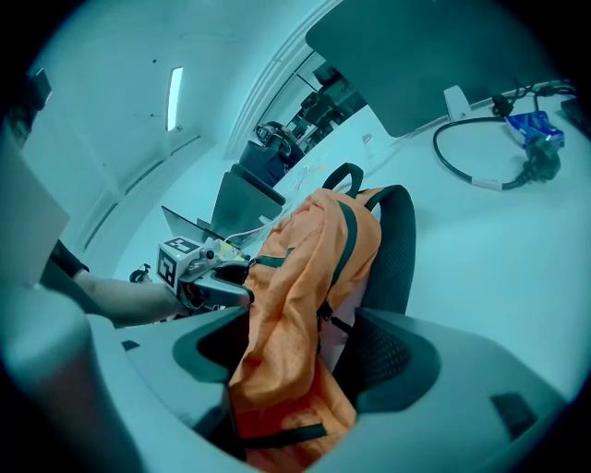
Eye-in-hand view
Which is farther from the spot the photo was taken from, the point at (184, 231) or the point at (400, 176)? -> The point at (184, 231) is farther.
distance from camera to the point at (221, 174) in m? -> Around 2.917 meters.
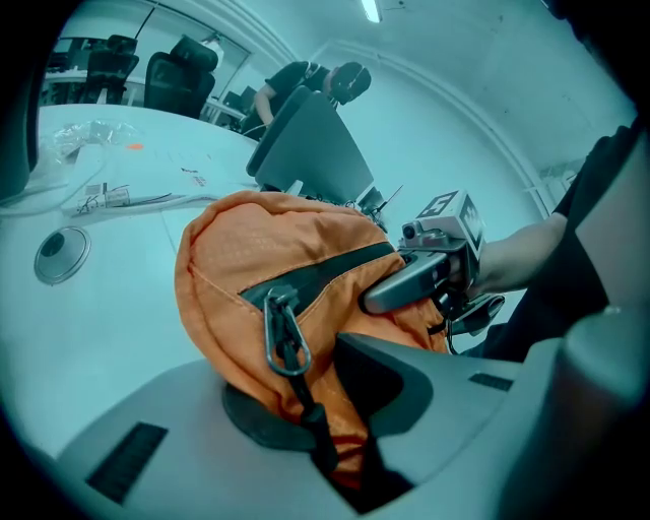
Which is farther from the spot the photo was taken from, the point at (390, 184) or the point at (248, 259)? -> The point at (390, 184) is farther.
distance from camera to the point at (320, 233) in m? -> Around 0.113 meters.
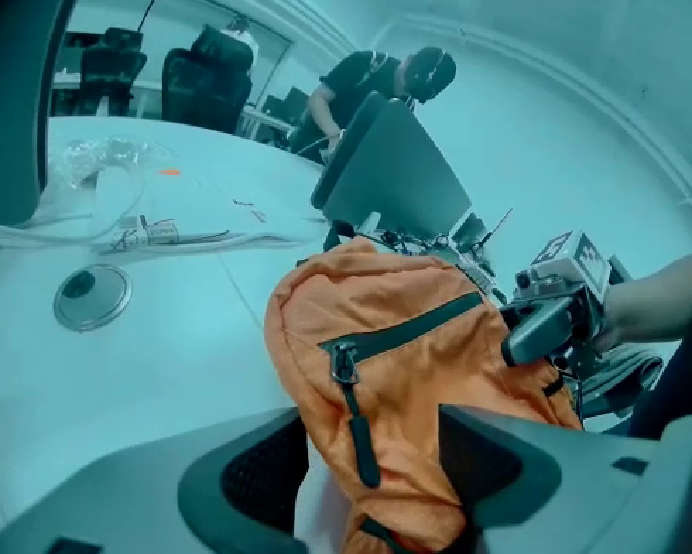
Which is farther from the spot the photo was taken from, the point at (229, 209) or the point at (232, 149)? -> The point at (232, 149) is farther.
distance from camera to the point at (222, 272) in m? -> Around 0.202 meters.
